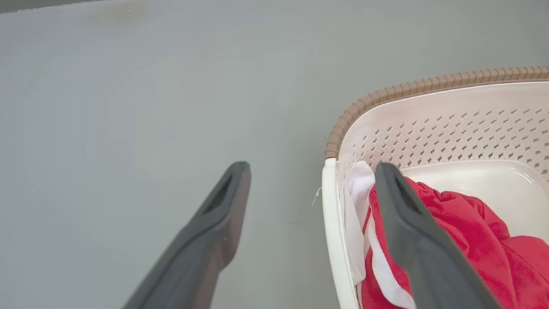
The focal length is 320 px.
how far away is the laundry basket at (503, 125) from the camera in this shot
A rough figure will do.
30 cm
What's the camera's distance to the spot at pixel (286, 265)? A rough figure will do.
34 cm
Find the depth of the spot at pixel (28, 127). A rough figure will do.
46 cm
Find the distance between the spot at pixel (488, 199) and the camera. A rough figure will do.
33 cm
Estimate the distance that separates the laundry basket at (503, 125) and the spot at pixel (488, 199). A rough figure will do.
8 cm
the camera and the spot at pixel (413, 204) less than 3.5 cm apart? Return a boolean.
False
